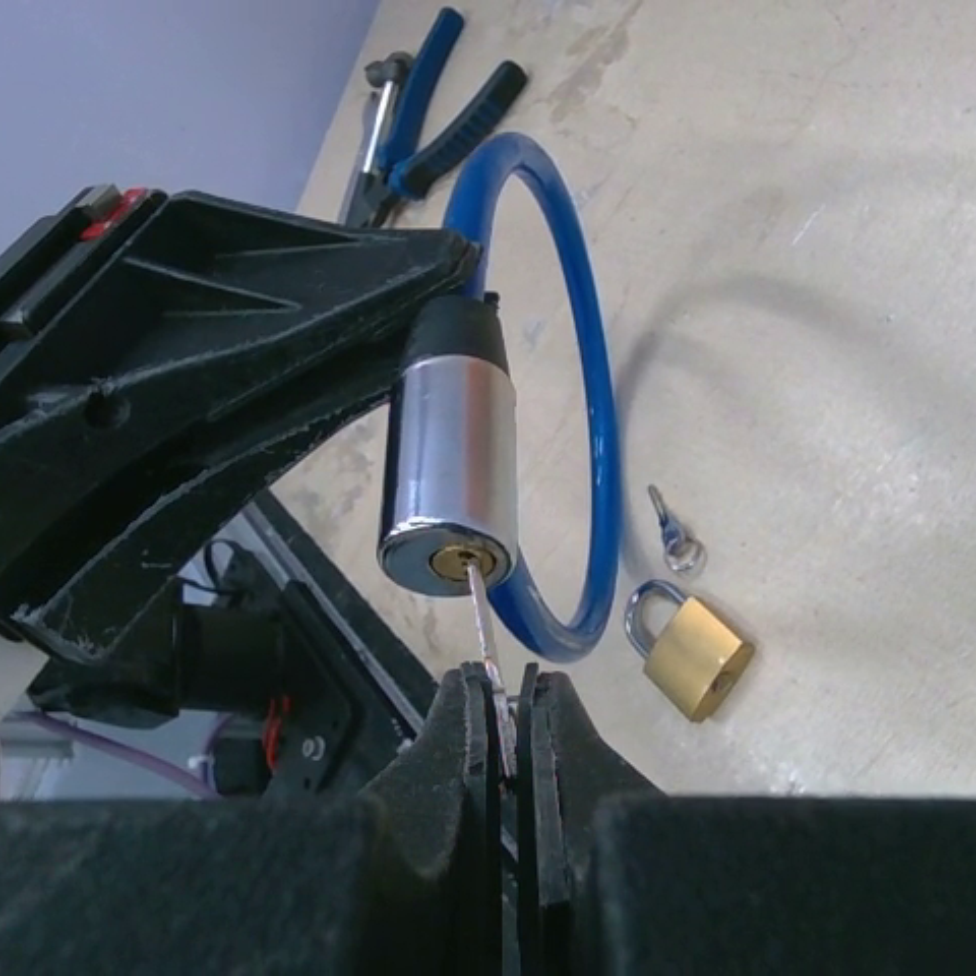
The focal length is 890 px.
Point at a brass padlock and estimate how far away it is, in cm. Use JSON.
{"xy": [698, 655], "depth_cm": 32.8}
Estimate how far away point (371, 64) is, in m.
0.656
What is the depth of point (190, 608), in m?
0.516
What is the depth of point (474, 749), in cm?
9.7
